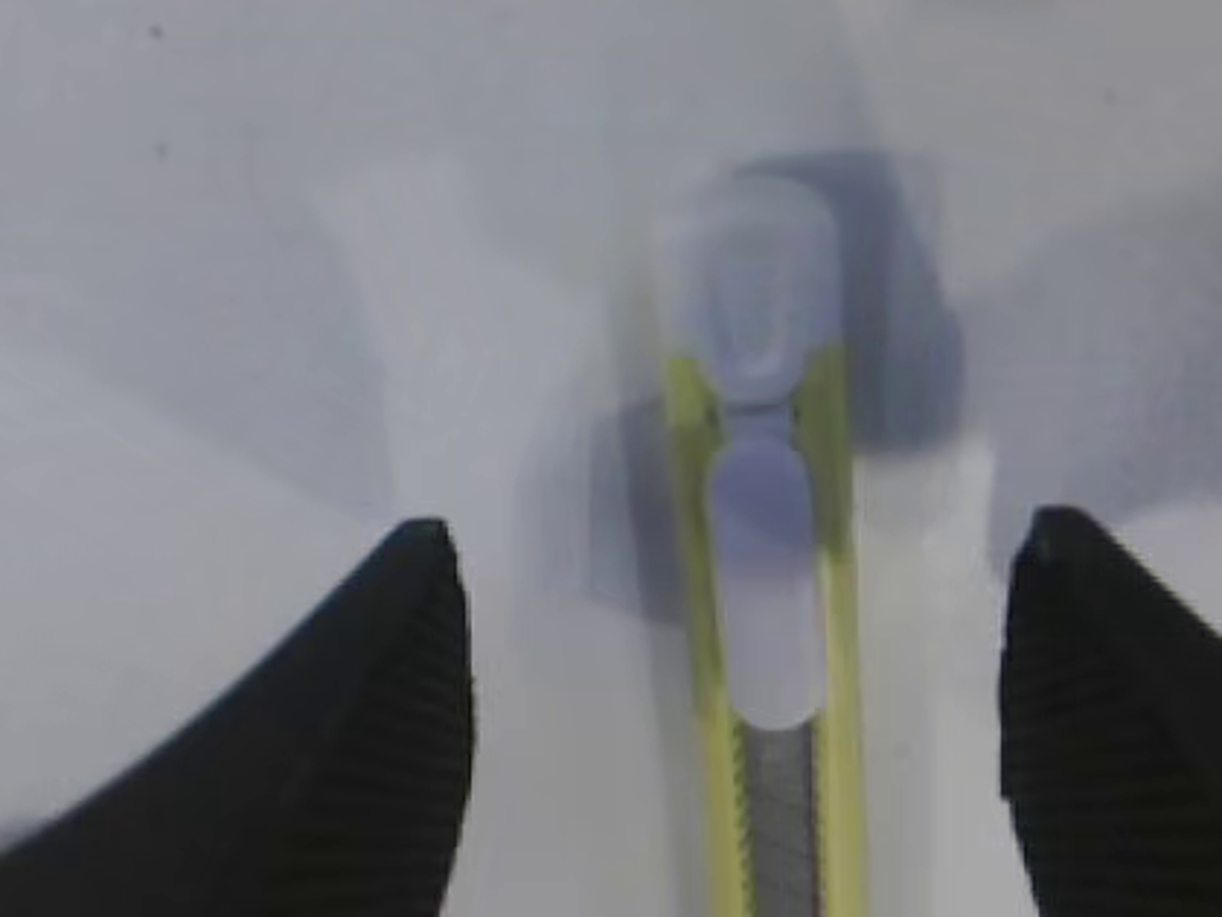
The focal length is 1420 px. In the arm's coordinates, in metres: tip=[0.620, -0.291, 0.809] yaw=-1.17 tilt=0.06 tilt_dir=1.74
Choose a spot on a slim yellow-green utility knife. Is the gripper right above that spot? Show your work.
Slim yellow-green utility knife: at (769, 781)
Spot straight below the gripper: (725, 555)
Offset right in the picture ≈ 0.005 m
Offset up in the picture ≈ -0.025 m
Picture right, in the arm's axes = (cos(yaw), sin(yaw)) = (cos(-1.17), sin(-1.17)) = (0.390, -0.921)
Picture up, in the arm's axes = (-sin(yaw), cos(yaw)) = (0.921, 0.390)
Move = offset right × picture right + offset up × picture up = 0.005 × (0.390, -0.921) + (-0.025) × (0.921, 0.390) = (-0.021, -0.014) m
Target = tip + move = (0.620, -0.291) + (-0.021, -0.014) = (0.599, -0.305) m
Distance to move = √((-0.021)² + (-0.014)²) = 0.025 m
Lined up (within 0.02 m)? 0.025 ≥ 0.02, so no
